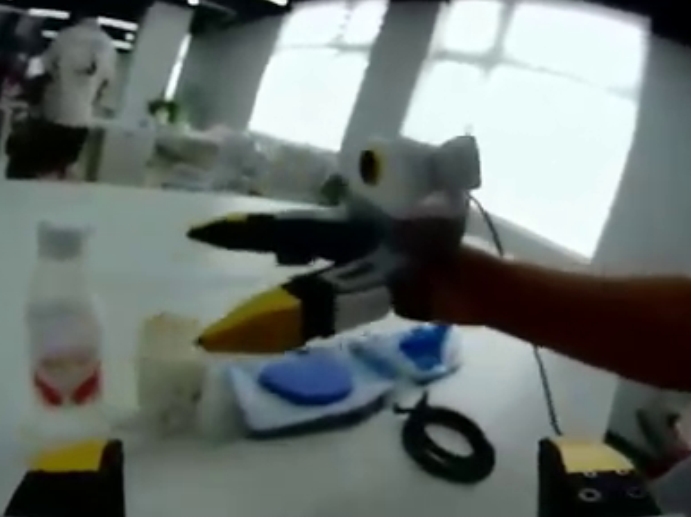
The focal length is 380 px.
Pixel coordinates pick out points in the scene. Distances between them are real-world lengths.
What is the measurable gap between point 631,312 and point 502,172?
8.284ft

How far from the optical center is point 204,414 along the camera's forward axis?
0.983ft

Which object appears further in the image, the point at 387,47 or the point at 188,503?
the point at 387,47

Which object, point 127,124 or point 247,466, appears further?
point 127,124

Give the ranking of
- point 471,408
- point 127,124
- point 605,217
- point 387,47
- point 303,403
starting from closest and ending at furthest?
1. point 303,403
2. point 471,408
3. point 605,217
4. point 127,124
5. point 387,47

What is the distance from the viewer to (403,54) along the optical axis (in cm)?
296.4

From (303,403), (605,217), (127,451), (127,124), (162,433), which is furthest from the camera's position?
(127,124)

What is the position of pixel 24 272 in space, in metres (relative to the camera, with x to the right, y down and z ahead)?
(-0.431, 0.011, 0.376)

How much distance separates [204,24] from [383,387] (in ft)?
22.311

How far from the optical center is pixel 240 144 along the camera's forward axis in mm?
2745

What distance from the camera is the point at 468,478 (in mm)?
313

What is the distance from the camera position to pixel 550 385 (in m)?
0.581

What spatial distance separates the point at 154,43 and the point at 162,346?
577.3 cm

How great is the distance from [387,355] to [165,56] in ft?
18.825

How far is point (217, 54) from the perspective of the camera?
5.091 metres

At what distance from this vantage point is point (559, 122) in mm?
2148

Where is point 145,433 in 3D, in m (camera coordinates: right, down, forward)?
(-0.160, 0.139, 0.251)

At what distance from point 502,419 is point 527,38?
2.829 meters

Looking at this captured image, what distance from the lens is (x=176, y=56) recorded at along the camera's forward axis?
4.618 m

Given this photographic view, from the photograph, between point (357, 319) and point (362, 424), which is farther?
point (362, 424)

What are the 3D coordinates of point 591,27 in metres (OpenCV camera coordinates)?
(1.733, -1.647, 1.875)

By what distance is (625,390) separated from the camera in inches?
65.21

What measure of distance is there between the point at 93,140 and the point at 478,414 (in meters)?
3.307
